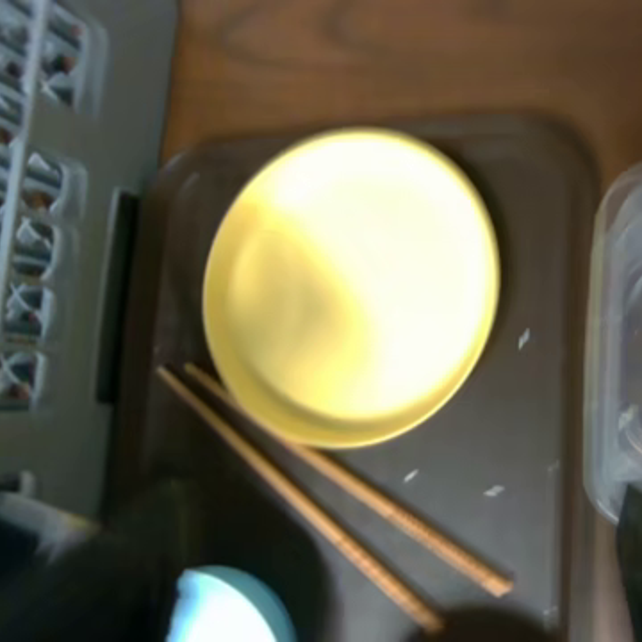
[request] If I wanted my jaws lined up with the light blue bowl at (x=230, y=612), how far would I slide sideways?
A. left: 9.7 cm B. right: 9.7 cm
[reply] A. left: 9.7 cm
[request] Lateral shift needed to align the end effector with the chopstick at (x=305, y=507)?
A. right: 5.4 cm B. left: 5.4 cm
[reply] B. left: 5.4 cm
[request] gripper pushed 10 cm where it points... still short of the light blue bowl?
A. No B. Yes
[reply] B. Yes
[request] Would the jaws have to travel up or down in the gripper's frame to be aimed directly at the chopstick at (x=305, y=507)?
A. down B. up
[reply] A. down
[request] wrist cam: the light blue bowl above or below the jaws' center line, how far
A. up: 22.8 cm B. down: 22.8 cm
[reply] B. down: 22.8 cm
